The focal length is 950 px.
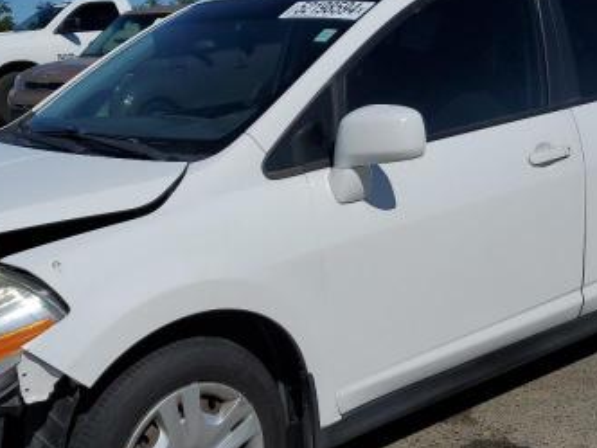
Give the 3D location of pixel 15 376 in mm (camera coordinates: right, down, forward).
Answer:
(-726, 392, 2392)

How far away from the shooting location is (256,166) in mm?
2837

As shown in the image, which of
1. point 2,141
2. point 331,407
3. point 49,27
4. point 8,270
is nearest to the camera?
point 8,270

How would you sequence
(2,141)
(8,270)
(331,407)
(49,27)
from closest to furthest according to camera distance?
(8,270), (331,407), (2,141), (49,27)

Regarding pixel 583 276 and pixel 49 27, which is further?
pixel 49 27

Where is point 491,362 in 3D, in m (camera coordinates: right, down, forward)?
(0.71, 0.51, 3.51)

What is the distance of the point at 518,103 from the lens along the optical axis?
3.57 m

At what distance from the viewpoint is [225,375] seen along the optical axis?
2.70 meters

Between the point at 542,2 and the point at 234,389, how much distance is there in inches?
80.6

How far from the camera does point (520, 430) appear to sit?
3.76 m

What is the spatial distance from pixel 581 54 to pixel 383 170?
1.25 meters

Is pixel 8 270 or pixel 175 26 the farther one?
pixel 175 26

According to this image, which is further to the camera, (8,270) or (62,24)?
(62,24)

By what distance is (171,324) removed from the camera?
261 cm

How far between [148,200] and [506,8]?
5.75ft

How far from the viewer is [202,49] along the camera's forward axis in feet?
12.1

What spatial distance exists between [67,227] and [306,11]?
131cm

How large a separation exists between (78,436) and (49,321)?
1.03 feet

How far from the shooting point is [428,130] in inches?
129

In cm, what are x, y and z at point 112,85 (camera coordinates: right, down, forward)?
(-76, -56, 383)

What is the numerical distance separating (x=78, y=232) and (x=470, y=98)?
1.56 metres

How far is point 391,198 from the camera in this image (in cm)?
306

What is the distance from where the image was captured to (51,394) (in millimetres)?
2457
